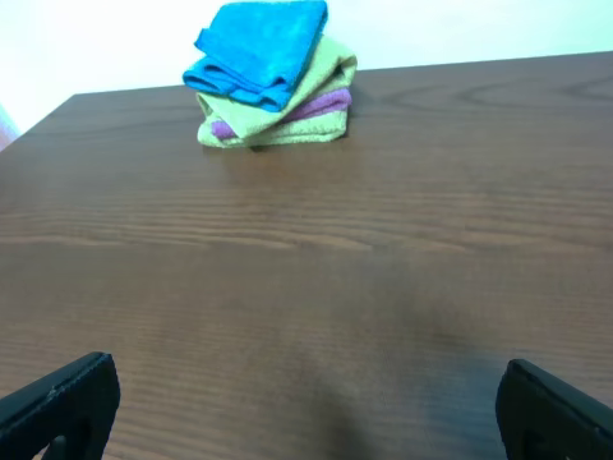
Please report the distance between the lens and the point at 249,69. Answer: Looks like 40.8 cm.
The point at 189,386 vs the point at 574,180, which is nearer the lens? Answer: The point at 189,386, it seems.
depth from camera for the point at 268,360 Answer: Its depth is about 26.4 cm.
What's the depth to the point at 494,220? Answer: Looks like 32.5 cm.
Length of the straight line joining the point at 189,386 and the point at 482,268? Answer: Estimated: 21.2 cm.
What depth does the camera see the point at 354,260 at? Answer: About 31.6 cm from the camera.
